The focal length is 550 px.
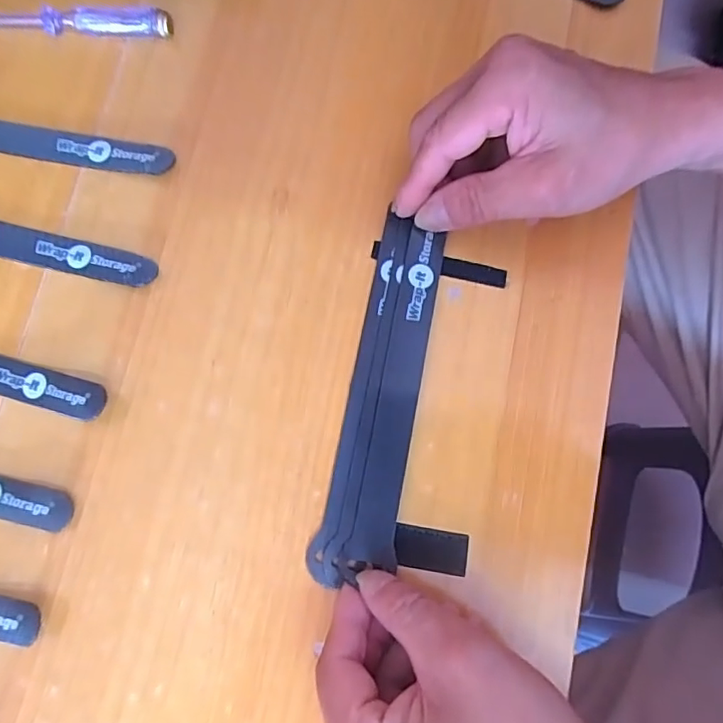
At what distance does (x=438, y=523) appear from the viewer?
264 millimetres

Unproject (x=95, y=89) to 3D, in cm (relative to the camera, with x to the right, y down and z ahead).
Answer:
(-14.9, -15.2, 31.7)

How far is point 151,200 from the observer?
303 millimetres

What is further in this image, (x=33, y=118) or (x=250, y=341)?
(x=33, y=118)

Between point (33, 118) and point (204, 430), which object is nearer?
point (204, 430)

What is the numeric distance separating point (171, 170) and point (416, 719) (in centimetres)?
28.7

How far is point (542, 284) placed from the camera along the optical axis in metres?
0.29

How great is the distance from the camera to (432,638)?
0.21 metres

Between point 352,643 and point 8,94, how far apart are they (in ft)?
1.12

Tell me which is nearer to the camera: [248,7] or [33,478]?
[33,478]

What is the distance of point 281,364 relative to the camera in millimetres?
282

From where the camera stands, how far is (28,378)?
276mm

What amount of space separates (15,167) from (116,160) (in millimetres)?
57

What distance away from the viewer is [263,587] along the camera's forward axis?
10.10 inches

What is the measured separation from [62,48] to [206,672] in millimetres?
345

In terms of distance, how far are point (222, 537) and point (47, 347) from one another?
133 millimetres

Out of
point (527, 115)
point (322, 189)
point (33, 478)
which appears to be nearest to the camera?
point (527, 115)

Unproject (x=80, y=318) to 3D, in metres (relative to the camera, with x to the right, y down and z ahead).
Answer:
(-0.145, -0.022, 0.286)

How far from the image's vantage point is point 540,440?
27.2 cm

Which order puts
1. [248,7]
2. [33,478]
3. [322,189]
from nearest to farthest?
[33,478]
[322,189]
[248,7]

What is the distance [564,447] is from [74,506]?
0.24 metres

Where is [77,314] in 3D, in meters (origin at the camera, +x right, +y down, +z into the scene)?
(-0.147, -0.024, 0.286)

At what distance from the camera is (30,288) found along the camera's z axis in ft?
0.95
